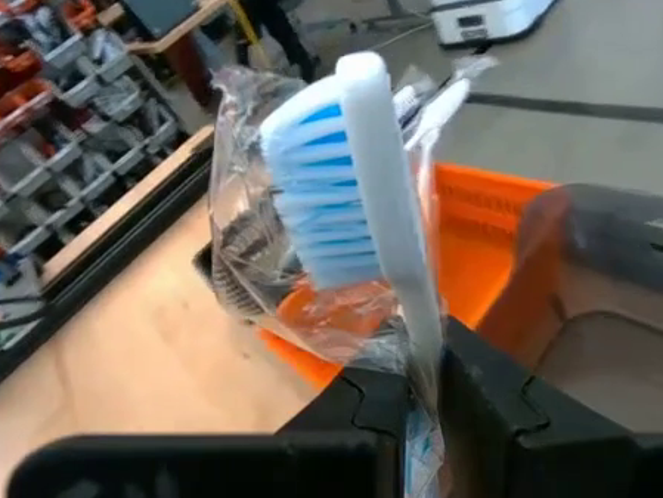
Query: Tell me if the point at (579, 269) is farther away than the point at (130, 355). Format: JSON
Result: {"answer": false}
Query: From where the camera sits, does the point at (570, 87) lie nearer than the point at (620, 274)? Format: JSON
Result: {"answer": false}
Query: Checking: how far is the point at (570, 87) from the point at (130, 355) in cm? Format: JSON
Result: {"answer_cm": 184}
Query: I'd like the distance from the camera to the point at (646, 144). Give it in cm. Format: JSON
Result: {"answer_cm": 138}
